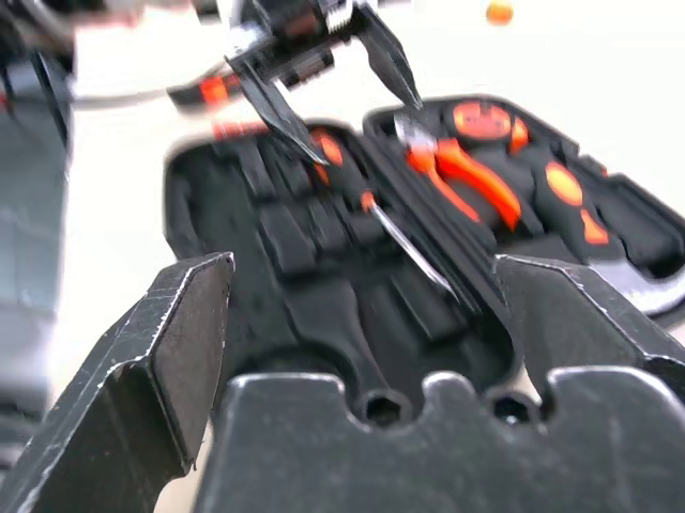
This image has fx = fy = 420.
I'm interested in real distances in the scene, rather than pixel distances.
[request] How far are the spot at 308,316 and the spot at 516,125 from each other? Reply in plain English.
[reply] Around 232 millimetres.
[request] The spot at 308,316 vs the spot at 516,125, which is nearer the lens? Reply in plain English.
[reply] The nearer one is the spot at 308,316.
[request] what depth is the spot at 124,114 at
Reply in plain English.
[reply] That's 387 millimetres.
[request] What's the range from the camera to the spot at 417,100? Reply in plain English.
[reply] About 237 millimetres from the camera.
[request] Which of these two is further from the camera: the spot at 649,386, the spot at 500,375? Reply in plain English.
[reply] The spot at 500,375.
[request] Estimate the camera's range to the spot at 544,168. Reply in plain English.
[reply] The camera is 285 millimetres from the spot at 544,168.
[request] The spot at 124,114 and the spot at 417,100: distance? Reply in plain English.
[reply] Somewhere around 288 millimetres.
[request] how far apart the spot at 649,386 and the spot at 544,168
Reply in plain English.
[reply] It's about 268 millimetres.
